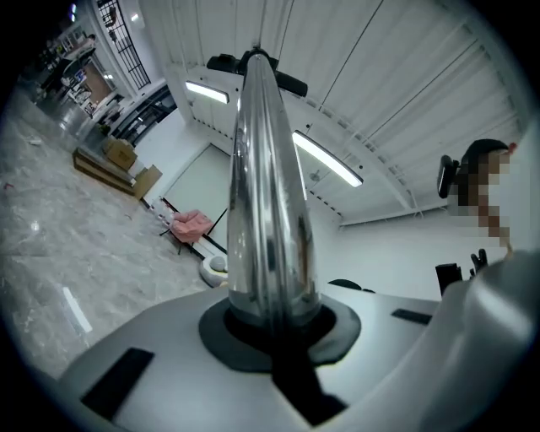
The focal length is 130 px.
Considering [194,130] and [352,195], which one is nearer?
[352,195]

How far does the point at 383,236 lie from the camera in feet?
5.88

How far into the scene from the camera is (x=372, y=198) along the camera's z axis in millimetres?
2033

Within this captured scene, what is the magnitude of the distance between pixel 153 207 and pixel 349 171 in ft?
13.22

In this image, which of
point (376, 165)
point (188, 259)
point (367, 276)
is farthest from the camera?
point (188, 259)

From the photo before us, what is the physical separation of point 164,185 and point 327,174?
402.1 centimetres

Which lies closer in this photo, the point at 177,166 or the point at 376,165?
the point at 376,165

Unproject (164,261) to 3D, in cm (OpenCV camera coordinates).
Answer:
(-166.4, 70.9, 157.2)

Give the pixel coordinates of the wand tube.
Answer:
[266,211]

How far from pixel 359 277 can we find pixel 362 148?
1.95 meters

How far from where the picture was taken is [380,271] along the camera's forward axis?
1.48 meters

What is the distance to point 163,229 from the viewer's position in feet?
7.62

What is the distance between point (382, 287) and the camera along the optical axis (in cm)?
128.2

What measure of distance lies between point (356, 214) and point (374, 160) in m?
1.70

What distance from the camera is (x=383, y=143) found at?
1.15m

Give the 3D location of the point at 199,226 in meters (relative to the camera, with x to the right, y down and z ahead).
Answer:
(-1.586, 0.241, 2.555)

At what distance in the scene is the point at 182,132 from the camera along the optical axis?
121.32 inches

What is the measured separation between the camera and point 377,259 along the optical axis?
1.65 meters
